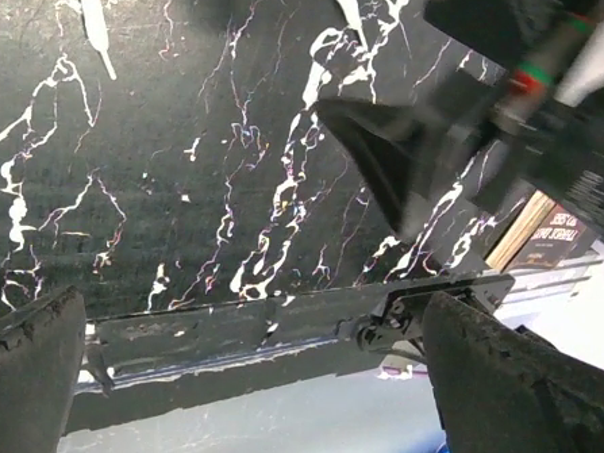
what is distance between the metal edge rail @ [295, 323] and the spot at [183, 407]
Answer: 4.8 inches
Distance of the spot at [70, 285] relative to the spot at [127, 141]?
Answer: 4.1 inches
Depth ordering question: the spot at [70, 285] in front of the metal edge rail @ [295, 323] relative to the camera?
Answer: yes
